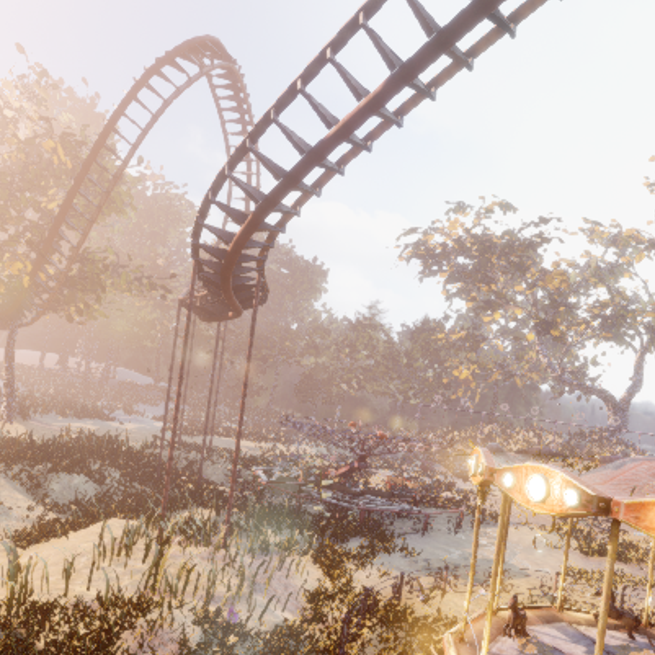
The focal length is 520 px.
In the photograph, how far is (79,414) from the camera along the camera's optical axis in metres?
45.0

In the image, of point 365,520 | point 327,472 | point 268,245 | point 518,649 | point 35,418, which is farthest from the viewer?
point 35,418

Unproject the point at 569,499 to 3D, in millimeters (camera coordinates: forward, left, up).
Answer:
(6571, -3102, -2232)

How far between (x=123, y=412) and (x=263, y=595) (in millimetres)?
47899

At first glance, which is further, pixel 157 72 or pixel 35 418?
pixel 35 418

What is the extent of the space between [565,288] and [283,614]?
47.6 metres

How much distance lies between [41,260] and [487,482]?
28.2m

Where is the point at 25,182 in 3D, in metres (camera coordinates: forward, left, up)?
(31.55, 17.76, 8.29)

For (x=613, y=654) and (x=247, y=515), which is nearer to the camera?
(x=613, y=654)

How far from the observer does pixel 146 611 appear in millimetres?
9607

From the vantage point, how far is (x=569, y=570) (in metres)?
19.4

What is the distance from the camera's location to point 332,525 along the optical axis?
70.7 feet

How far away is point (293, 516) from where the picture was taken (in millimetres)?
23205

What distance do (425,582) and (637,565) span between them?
11856 millimetres

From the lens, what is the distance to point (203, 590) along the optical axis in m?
12.6

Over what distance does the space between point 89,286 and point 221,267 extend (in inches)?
815

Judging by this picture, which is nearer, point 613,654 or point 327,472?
point 613,654

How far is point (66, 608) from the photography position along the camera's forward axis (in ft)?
32.0

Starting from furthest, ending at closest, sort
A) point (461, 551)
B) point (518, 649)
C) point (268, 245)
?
point (461, 551), point (268, 245), point (518, 649)

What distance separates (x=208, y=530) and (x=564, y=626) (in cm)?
1143

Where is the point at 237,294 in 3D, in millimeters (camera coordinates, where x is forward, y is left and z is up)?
(19203, 3289, 1066)

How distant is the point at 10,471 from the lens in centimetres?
2007

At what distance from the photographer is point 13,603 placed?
1000 cm
